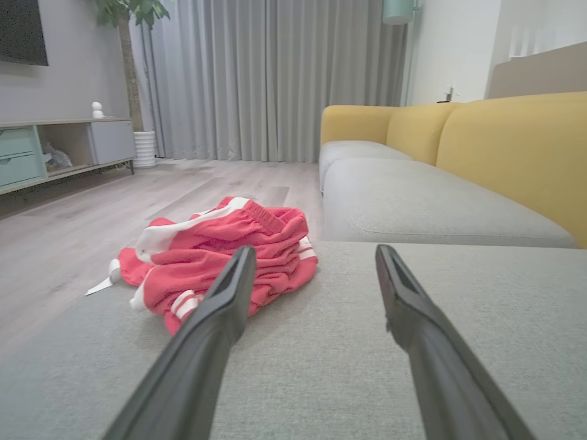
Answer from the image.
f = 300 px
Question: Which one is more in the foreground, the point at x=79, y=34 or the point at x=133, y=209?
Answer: the point at x=133, y=209

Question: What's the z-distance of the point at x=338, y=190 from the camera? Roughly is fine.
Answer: around 1.1 m

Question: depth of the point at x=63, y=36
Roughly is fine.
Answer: around 2.5 m

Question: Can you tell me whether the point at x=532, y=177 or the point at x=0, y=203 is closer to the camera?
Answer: the point at x=532, y=177

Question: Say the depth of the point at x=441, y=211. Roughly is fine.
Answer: around 0.7 m

